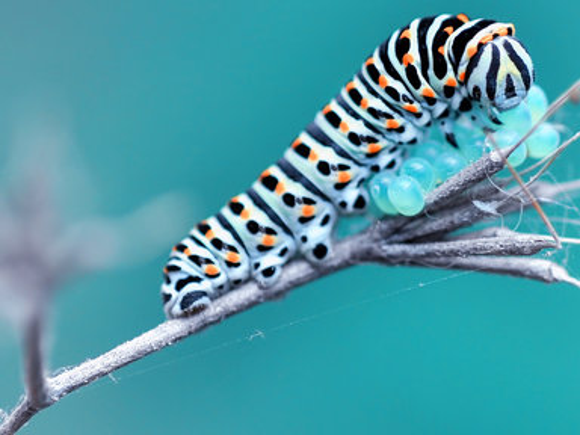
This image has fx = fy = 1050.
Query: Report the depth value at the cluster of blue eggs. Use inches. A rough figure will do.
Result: approximately 4 inches
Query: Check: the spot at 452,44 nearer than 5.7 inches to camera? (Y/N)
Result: Y
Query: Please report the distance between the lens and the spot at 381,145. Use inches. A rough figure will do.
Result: approximately 4 inches
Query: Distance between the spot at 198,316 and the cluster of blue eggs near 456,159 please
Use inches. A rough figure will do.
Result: approximately 1 inch
